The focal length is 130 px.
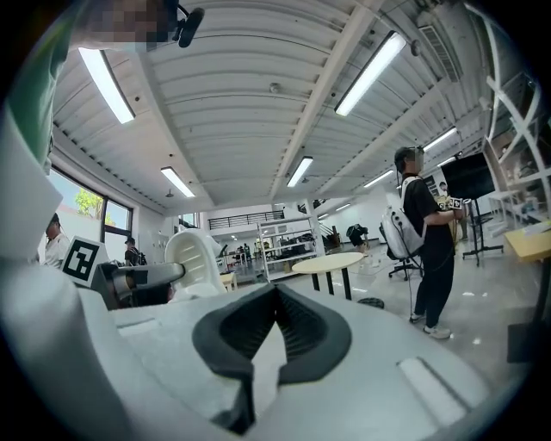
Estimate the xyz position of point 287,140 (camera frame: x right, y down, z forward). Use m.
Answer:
(0.193, -1.444, 2.166)

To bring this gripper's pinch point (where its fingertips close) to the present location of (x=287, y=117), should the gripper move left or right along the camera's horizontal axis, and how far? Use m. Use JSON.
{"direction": "right", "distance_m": 0.152}

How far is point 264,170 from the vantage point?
3007 mm

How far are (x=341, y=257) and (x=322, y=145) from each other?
7.263 feet

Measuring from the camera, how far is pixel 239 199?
4.334 metres

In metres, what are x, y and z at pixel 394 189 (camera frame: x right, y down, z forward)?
(5.524, -1.415, 4.774)

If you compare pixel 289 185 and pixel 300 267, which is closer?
pixel 300 267

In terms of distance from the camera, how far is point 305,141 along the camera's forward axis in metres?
2.254

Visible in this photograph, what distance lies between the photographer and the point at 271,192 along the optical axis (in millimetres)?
4150

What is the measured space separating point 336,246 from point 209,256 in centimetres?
725.8

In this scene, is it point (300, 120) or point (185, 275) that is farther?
point (300, 120)

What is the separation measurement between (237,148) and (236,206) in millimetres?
2411

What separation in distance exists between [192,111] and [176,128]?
383 millimetres

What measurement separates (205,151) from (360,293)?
3705 mm

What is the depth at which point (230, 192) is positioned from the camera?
375.4 cm

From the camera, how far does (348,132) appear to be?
2062 millimetres

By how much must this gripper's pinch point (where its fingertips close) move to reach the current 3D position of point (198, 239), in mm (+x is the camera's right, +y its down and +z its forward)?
(-130, -18, 96)

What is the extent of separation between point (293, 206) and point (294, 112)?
4901mm

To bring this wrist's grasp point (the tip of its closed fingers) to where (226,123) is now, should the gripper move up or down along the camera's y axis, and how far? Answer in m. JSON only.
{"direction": "up", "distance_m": 1.441}

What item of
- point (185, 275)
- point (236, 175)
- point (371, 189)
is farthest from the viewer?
point (371, 189)

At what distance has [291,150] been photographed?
2235mm

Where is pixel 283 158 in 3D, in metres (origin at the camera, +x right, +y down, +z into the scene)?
(0.134, -1.330, 2.656)

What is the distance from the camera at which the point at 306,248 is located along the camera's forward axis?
255.59 inches

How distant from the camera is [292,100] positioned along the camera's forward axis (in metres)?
1.377

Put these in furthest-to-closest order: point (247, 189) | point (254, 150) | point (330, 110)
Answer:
point (247, 189)
point (254, 150)
point (330, 110)

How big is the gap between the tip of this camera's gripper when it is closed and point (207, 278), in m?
0.144

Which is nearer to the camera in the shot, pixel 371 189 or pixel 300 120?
pixel 300 120
